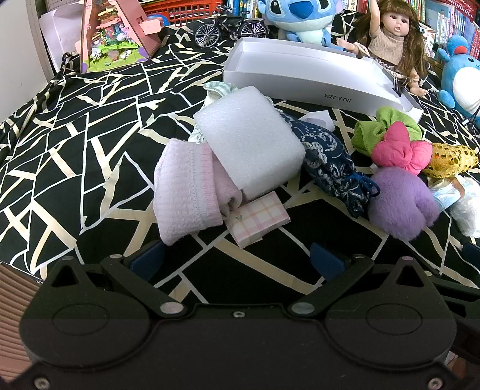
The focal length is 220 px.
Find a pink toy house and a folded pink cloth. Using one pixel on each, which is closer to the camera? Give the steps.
Pink toy house: at (117, 32), depth ~ 33.9 cm
Folded pink cloth: at (186, 188), depth ~ 13.2 cm
Depths: 13.2 < 33.9
Closer: folded pink cloth
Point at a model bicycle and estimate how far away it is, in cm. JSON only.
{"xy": [231, 25], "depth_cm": 41.7}
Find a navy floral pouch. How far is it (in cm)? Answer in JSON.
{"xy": [330, 162], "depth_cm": 13.7}
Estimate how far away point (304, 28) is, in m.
0.356
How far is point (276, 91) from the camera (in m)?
0.262
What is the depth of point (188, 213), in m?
0.132
